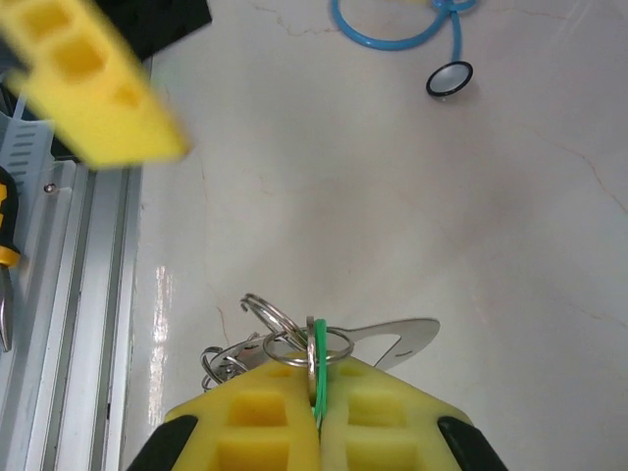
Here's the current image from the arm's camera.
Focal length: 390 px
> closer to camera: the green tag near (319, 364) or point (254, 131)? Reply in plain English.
Closer: the green tag near (319, 364)
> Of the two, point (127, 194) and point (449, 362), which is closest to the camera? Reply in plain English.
Should be point (449, 362).
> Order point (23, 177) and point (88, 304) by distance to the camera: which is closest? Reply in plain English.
Point (88, 304) is the nearer one.
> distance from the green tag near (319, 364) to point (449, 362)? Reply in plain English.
0.231 m or so.
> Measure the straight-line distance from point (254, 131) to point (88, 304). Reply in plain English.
Close to 0.203 m.
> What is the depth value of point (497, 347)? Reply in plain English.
0.280 m, roughly.
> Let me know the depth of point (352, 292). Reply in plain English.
That's 0.296 m.
